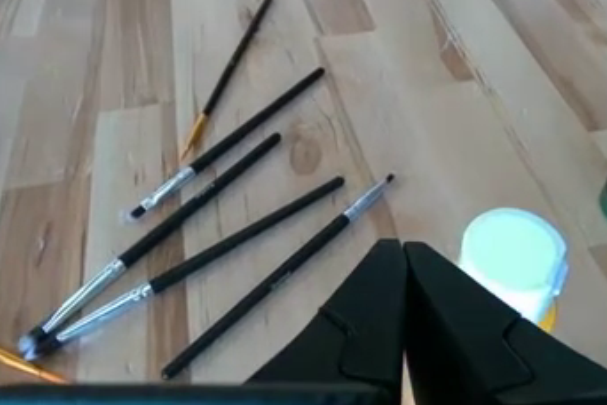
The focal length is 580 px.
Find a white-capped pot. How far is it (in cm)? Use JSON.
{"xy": [512, 258], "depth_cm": 14.4}
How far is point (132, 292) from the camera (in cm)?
24.4
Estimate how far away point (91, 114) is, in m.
0.33
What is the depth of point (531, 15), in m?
0.39
